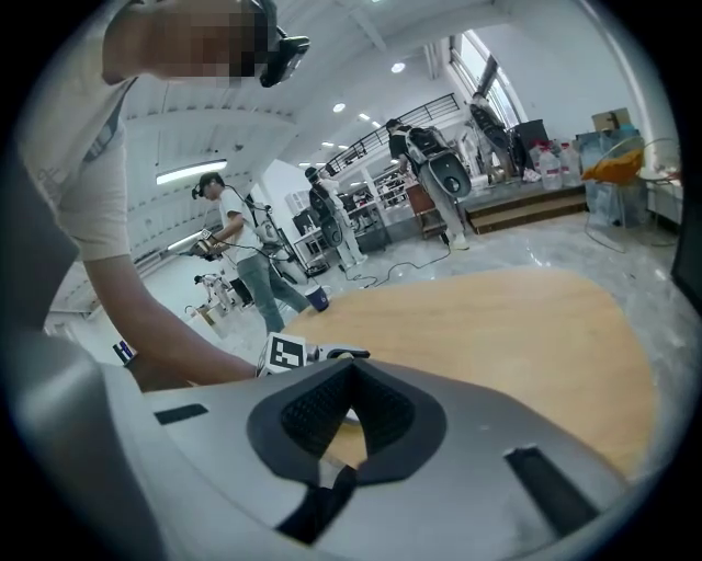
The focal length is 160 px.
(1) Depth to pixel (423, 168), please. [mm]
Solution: About 1373 mm
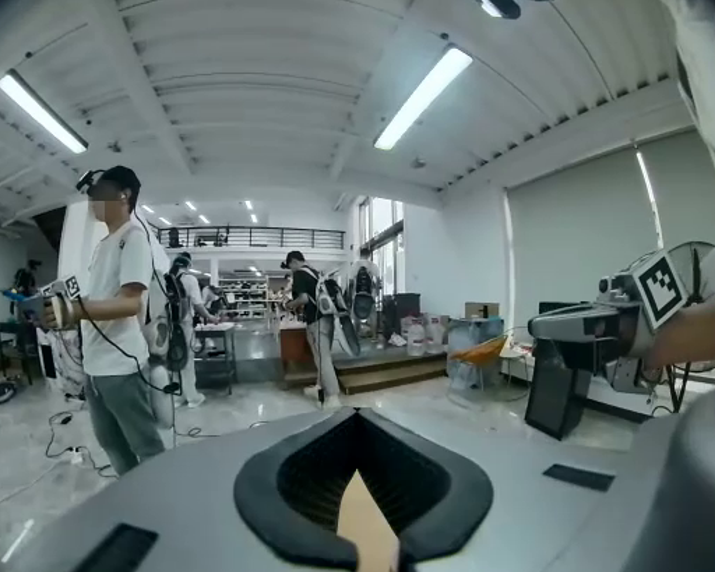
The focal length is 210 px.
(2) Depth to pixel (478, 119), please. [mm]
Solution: About 1714 mm
